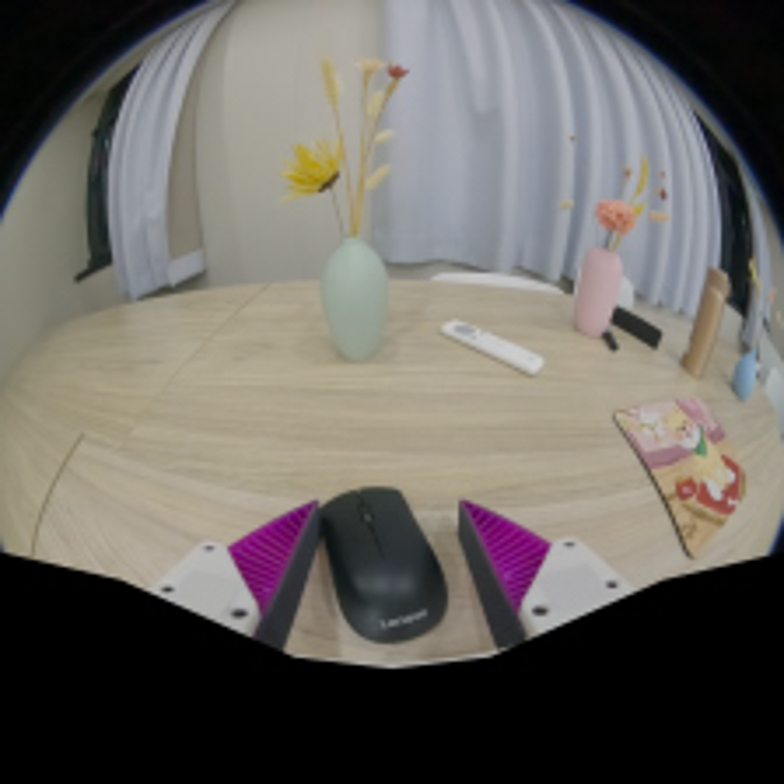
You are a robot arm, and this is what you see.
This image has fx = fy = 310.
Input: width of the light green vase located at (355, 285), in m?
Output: about 0.064m
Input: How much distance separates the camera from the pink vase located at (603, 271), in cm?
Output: about 35.1cm
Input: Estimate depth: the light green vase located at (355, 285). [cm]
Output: about 28.2cm
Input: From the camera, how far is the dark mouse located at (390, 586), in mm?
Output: about 110mm
